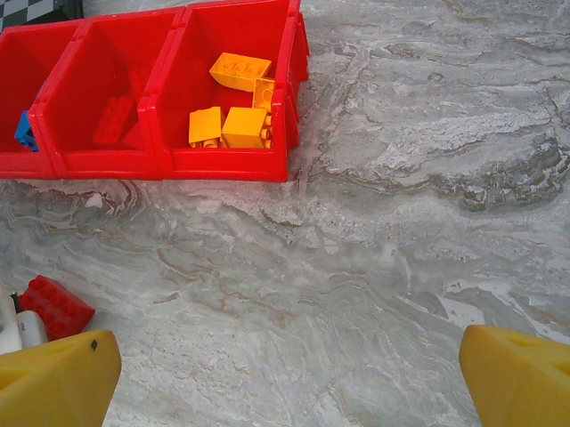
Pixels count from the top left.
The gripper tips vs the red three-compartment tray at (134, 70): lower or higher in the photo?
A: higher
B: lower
B
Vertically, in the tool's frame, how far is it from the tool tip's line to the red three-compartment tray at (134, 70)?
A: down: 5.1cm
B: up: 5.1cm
B
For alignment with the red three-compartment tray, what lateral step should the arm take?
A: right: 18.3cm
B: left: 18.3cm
B
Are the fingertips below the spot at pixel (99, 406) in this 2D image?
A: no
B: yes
A
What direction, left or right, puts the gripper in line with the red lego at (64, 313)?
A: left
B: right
A
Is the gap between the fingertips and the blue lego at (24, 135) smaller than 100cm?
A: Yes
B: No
A
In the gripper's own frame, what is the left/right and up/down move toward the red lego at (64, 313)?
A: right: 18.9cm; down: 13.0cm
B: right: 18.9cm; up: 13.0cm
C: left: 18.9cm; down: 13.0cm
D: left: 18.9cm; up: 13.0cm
C
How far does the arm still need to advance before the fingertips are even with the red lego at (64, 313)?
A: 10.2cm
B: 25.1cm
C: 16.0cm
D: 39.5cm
C
